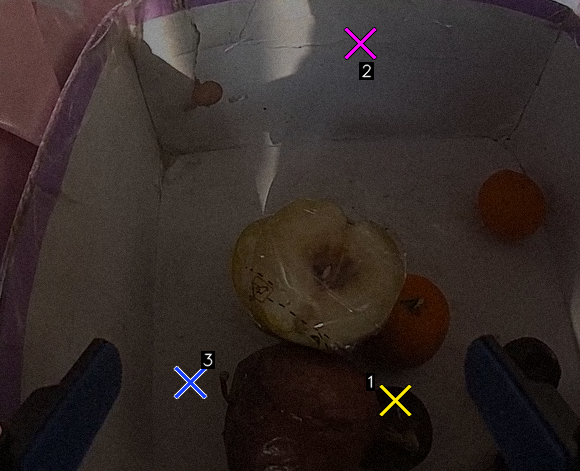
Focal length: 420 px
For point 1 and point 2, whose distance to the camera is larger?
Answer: Point 2 sits farther back.
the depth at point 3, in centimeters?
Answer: Around 20.3 cm.
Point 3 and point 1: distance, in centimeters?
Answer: Estimated: 10.1 cm.
